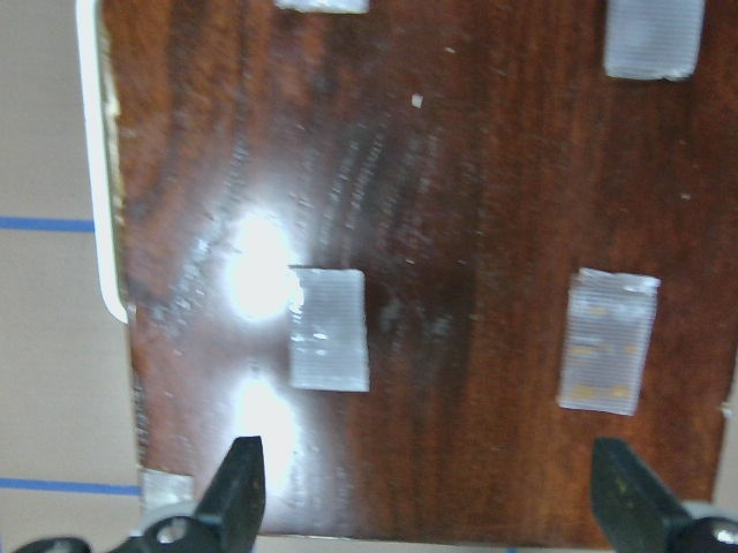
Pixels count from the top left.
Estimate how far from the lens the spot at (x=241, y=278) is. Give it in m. 0.220 meters
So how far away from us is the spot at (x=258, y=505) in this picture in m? 0.141 meters
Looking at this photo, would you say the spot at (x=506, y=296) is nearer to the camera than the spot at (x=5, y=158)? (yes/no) yes
